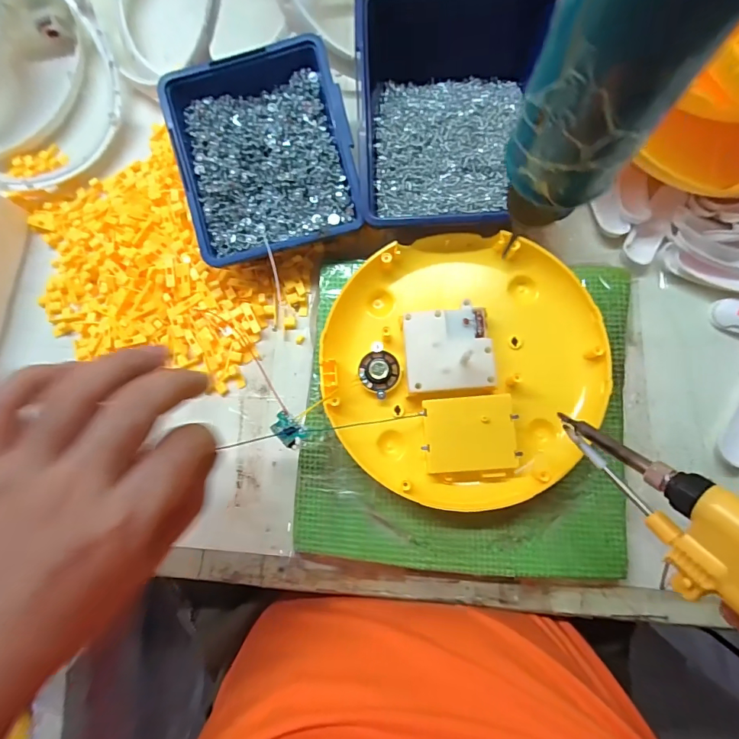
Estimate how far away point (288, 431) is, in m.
0.267
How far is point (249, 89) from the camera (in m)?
0.297
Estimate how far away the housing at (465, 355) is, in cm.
29.4
